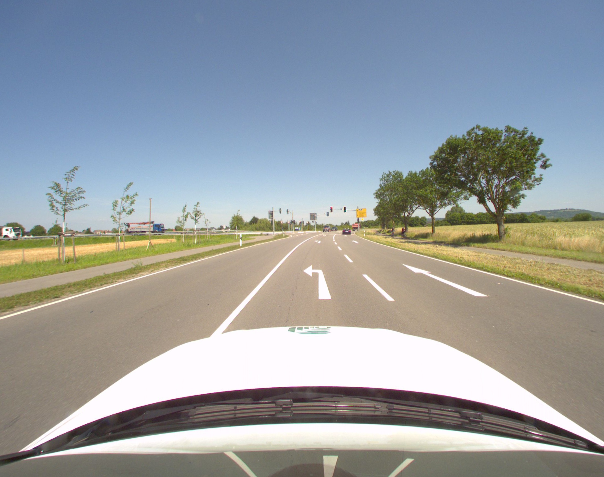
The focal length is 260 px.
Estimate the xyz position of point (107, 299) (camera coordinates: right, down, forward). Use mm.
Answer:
(-4342, 1332, 5969)

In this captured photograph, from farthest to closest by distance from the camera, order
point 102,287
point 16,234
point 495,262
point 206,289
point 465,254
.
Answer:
point 16,234
point 465,254
point 495,262
point 102,287
point 206,289

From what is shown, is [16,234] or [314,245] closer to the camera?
[314,245]

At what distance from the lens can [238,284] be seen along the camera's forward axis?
23.5 ft

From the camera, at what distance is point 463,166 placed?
2319 centimetres

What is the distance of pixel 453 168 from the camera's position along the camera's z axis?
21.3 metres

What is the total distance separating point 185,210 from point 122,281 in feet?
114

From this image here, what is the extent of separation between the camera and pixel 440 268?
9.55 metres

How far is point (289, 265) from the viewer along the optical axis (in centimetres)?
1064

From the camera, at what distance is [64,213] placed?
48.2 ft

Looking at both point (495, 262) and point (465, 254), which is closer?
point (495, 262)

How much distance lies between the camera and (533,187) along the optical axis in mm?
18128

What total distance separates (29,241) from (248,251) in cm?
7727

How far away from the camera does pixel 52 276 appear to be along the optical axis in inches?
431

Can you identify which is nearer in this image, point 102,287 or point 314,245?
point 102,287

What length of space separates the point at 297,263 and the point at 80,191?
1390cm

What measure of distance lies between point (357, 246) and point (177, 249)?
15.4m

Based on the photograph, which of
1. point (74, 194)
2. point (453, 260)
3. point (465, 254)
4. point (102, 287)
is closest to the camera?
point (102, 287)

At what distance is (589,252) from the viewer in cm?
1331

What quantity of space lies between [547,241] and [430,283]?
16071 mm

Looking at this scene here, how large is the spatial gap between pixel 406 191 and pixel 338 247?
2145cm

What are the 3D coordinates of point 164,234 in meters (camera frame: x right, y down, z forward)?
(-34.33, -1.07, 65.75)

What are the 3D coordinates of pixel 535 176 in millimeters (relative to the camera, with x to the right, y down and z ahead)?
(16536, -4333, 18114)
